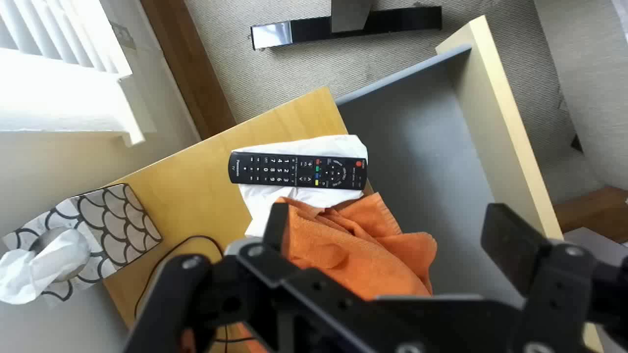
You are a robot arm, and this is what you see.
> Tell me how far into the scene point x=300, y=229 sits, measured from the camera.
about 46.4 cm
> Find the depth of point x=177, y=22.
about 131.3 cm
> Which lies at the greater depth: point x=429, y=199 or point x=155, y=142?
point x=155, y=142
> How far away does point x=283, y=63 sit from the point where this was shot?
about 132.4 cm
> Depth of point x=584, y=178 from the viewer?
about 132.8 cm
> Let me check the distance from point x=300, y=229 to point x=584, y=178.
about 133.1 cm
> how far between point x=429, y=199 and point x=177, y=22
about 109.6 cm
